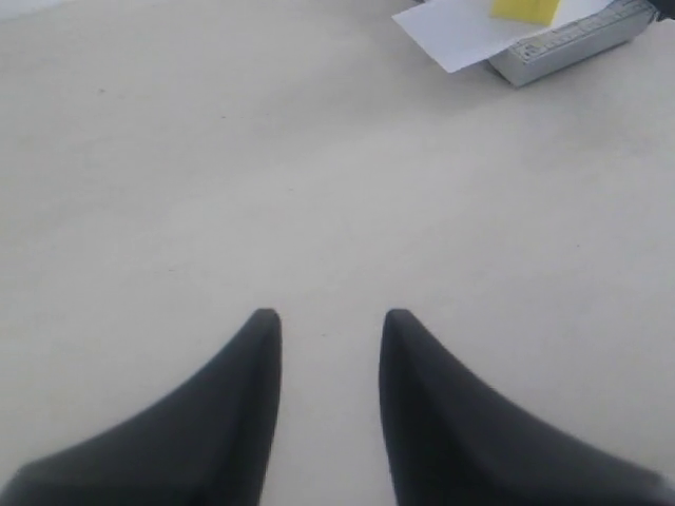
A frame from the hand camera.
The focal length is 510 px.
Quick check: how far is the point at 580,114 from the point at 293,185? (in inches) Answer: 11.6
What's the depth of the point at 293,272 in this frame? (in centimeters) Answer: 42.3
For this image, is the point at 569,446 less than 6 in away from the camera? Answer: yes
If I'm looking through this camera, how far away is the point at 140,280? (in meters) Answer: 0.422
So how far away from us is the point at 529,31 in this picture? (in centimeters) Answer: 51.9
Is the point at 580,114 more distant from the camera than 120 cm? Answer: no
